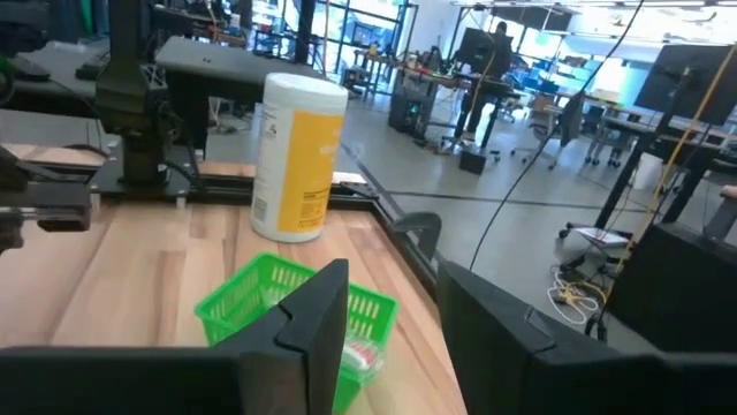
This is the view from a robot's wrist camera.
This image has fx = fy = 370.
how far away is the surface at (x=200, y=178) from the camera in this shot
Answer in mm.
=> Depth: 594mm.
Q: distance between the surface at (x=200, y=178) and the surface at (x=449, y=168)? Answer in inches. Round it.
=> 143in or so.
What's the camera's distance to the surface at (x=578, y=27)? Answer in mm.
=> Roughly 4593mm.
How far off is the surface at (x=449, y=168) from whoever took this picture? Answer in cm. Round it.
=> I'd say 401cm.
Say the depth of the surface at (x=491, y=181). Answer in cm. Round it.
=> 391cm.
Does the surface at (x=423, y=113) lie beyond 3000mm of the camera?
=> Yes.
